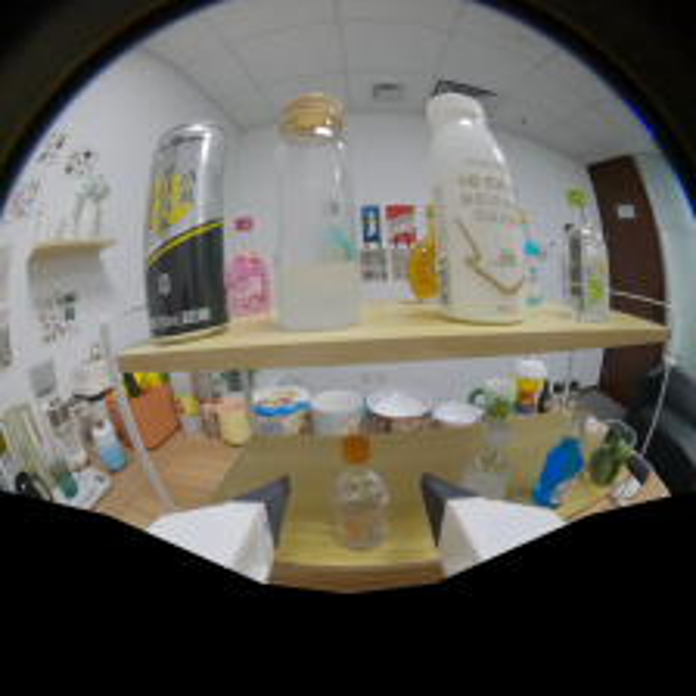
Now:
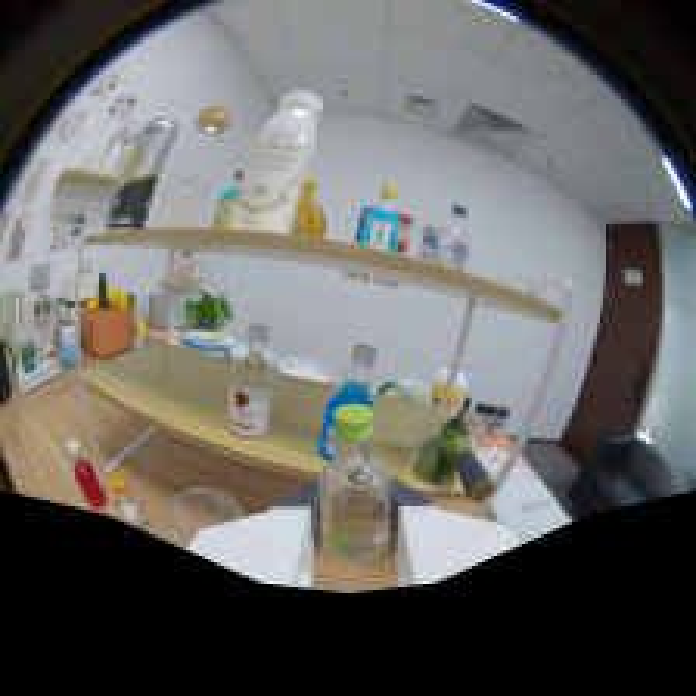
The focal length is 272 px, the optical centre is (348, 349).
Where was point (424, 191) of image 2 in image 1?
[415, 176]
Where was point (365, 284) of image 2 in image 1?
[384, 284]
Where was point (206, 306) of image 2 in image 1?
hidden
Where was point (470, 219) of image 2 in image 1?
hidden
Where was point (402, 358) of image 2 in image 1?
hidden
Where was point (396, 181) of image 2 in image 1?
[385, 173]
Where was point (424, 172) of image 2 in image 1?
[409, 157]
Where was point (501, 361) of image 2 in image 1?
hidden
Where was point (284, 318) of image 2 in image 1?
hidden
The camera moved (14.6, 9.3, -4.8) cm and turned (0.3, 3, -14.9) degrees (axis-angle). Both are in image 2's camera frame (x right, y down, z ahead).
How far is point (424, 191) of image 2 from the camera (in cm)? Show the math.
Same point in image 1: (415, 176)
Lens distortion: too large to triangulate
Depth by eye ≈ 176.7 cm
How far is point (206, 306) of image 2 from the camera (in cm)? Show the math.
Same point in image 1: hidden, so can't triangulate
Depth by eye ≈ 133.1 cm
